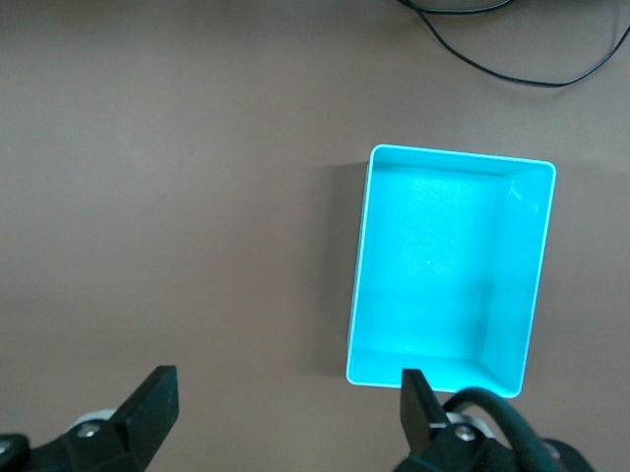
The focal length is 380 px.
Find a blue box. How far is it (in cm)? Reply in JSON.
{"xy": [454, 226], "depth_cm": 58.9}
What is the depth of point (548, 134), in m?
0.577
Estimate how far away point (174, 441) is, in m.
0.625
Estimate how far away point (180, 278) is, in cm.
59.8
